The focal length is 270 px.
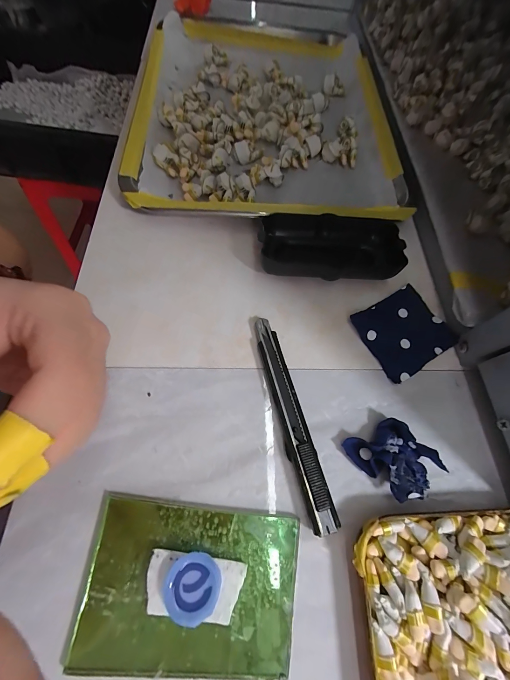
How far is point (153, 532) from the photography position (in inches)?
5.74

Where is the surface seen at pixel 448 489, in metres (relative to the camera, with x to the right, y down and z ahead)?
(0.120, 0.092, 0.170)

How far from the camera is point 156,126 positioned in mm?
279

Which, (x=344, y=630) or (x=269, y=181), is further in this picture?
(x=269, y=181)

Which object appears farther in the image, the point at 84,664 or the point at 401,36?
the point at 401,36

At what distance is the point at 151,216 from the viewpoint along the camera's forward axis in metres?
0.241

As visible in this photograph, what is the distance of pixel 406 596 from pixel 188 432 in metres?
0.138

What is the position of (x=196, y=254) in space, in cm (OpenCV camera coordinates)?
(-4.9, -7.2, 23.1)

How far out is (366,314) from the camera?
215mm

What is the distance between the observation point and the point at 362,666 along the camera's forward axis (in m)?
0.133

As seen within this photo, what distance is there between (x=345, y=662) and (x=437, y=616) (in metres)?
0.049

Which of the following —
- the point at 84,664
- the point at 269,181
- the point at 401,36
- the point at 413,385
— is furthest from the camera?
the point at 401,36

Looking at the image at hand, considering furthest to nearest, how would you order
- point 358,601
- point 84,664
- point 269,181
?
point 269,181
point 358,601
point 84,664

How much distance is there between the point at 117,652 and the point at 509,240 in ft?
1.227

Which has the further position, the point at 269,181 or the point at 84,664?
the point at 269,181

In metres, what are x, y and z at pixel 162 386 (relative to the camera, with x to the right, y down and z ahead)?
(-0.061, 0.031, 0.182)

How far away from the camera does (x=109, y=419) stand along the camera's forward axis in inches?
6.69

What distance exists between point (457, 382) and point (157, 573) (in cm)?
22.3

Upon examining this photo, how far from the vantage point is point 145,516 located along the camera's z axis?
0.148 meters

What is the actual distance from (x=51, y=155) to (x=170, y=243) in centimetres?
57.6

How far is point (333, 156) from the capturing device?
0.277 meters

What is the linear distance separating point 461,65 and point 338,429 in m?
0.403

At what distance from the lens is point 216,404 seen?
0.585 feet
